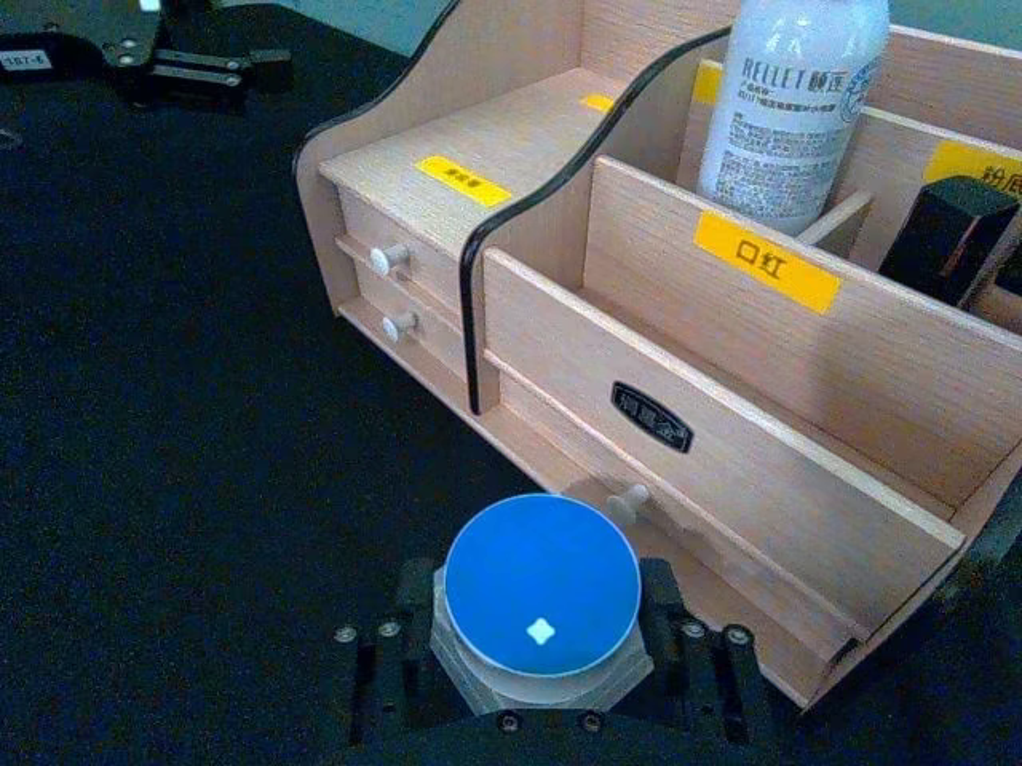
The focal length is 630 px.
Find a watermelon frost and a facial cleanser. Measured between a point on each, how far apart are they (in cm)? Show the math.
Watermelon frost: pixel (542, 592), depth ≈ 16.7 cm
Facial cleanser: pixel (794, 112), depth ≈ 18.6 cm
Difference across the image ≈ 15.7 cm
Depth difference = 18.6 - 16.7 = 1.9 cm
Total distance = sqrt(difference across the image^2 + depth difference^2) = sqrt(15.7^2 + 1.9^2) = 15.8 cm
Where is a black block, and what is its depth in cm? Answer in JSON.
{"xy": [950, 232], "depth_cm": 17.9}
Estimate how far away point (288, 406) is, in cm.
29.1
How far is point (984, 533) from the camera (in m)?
0.132
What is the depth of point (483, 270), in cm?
22.4
